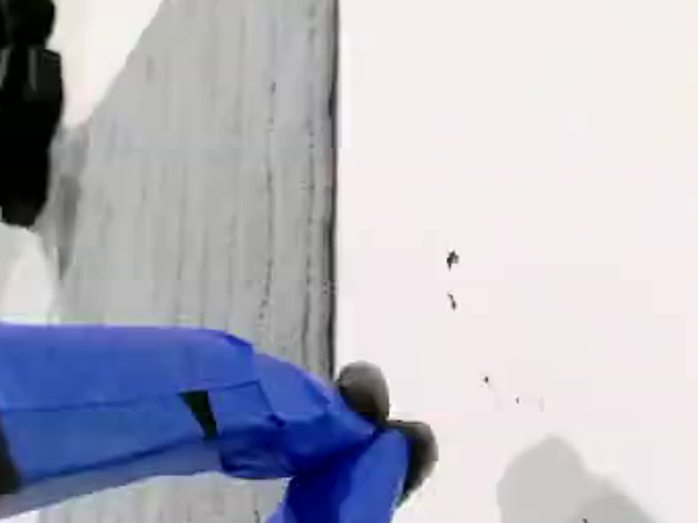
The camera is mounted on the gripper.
In terms of distance from the camera, by what margin does pixel (353, 344) exceed pixel (670, 103)? (Unit: m) Round it. Tell me briefly. -> Depth difference is 0.07 m.
In terms of distance from the camera, by what margin does pixel (470, 379) exceed pixel (598, 241)? (Unit: m) Round it. Tell me briefly. -> Depth difference is 0.02 m.
